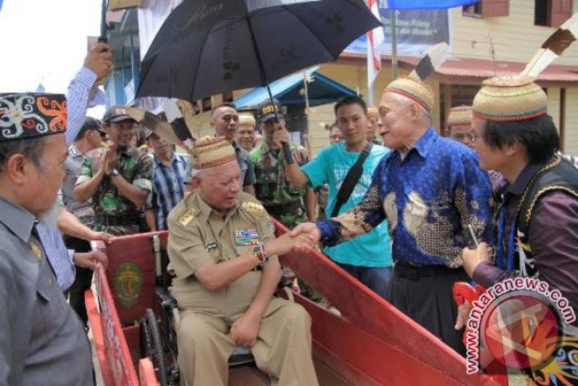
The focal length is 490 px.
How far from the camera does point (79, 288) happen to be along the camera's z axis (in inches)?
158

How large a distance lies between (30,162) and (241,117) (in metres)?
3.81

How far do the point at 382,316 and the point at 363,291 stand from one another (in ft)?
0.56

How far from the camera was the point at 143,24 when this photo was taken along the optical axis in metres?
4.03

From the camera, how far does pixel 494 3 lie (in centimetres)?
1177

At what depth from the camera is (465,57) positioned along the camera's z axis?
11734mm

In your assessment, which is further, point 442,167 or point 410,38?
point 410,38

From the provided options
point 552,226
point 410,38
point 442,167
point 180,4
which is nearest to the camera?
point 552,226

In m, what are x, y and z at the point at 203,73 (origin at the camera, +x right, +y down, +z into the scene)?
(-0.62, -0.87, 3.59)

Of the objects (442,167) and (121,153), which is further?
(121,153)

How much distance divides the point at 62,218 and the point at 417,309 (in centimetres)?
225

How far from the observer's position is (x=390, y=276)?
3.38 metres

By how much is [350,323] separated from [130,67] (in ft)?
53.5

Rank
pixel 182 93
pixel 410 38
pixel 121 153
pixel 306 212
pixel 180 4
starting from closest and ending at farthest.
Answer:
pixel 180 4 → pixel 182 93 → pixel 121 153 → pixel 306 212 → pixel 410 38

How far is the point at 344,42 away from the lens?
3.84m

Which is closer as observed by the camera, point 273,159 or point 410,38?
point 273,159

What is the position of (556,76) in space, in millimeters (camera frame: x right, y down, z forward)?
(6521, -2828, 11984)

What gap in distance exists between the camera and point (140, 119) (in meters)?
3.21

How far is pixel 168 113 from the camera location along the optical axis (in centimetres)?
349

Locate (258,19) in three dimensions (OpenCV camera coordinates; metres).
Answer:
(-0.23, -1.28, 3.63)

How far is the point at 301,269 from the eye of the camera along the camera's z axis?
3203mm

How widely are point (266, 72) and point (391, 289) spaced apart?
190 cm

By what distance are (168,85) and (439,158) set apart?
199 cm
